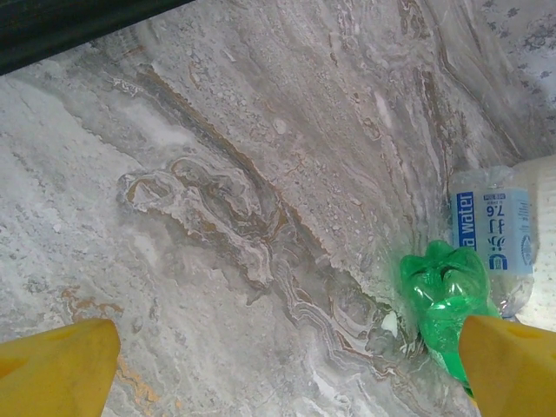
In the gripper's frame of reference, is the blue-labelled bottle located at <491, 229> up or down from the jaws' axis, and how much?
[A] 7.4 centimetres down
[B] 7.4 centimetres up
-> [A]
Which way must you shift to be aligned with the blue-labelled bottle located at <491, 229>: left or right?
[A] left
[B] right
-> [B]
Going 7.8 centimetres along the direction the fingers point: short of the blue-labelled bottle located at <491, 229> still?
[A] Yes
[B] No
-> [A]
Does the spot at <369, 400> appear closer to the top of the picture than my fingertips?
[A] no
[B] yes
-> [A]
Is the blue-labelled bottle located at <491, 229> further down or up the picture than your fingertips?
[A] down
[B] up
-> [B]
